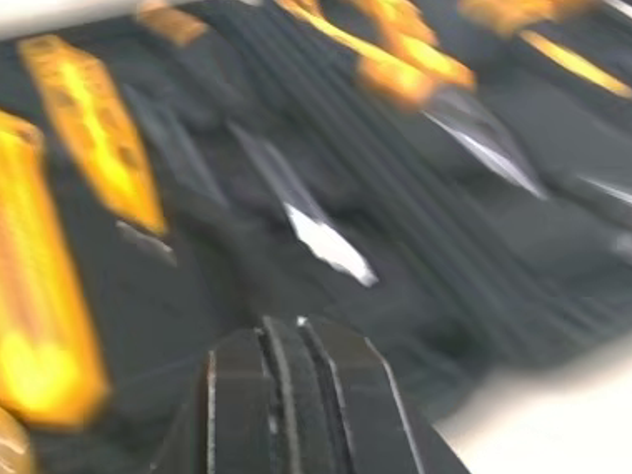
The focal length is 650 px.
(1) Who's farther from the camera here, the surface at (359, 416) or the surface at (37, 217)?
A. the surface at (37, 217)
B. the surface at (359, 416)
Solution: A
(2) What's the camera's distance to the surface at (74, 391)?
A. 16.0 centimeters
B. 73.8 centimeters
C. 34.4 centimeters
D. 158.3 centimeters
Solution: A
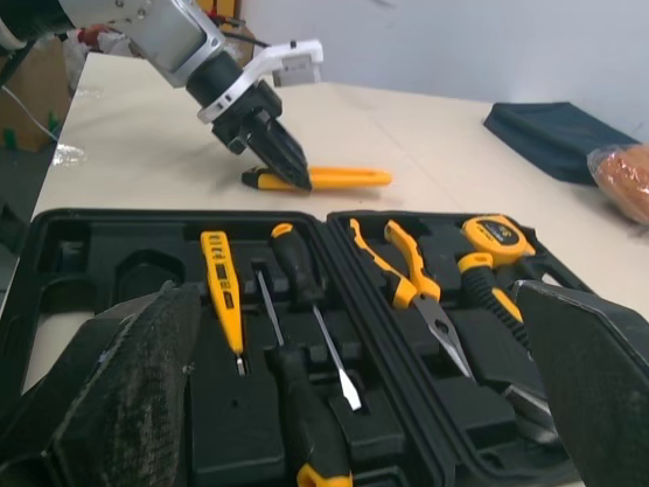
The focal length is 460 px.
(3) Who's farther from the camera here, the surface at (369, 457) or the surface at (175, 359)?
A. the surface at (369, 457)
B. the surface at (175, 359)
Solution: A
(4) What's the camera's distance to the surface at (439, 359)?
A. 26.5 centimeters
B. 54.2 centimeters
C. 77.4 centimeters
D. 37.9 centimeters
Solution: A
